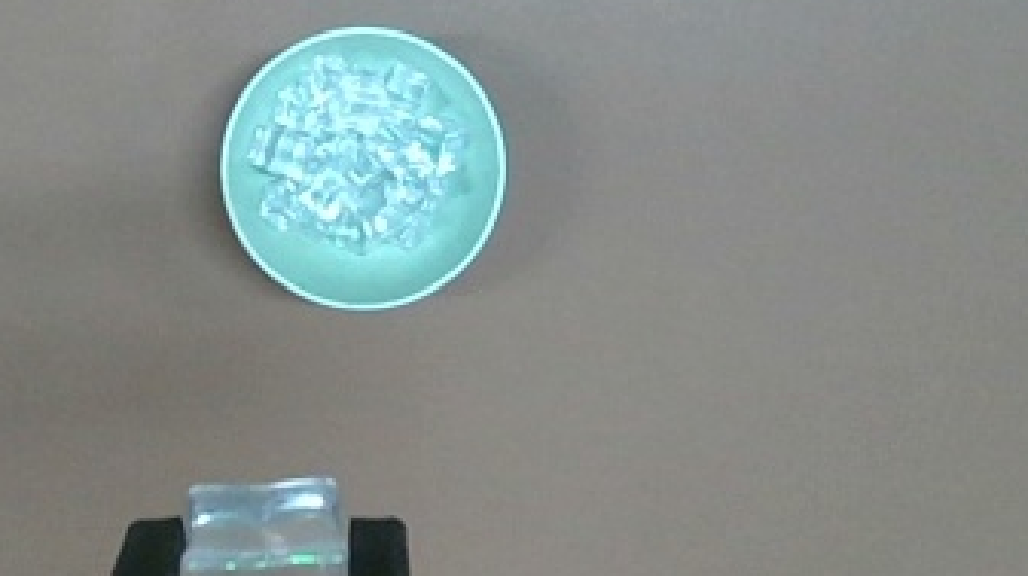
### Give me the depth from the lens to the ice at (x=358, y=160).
Roughly 58.4 cm.

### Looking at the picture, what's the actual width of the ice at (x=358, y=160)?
Roughly 9.6 cm.

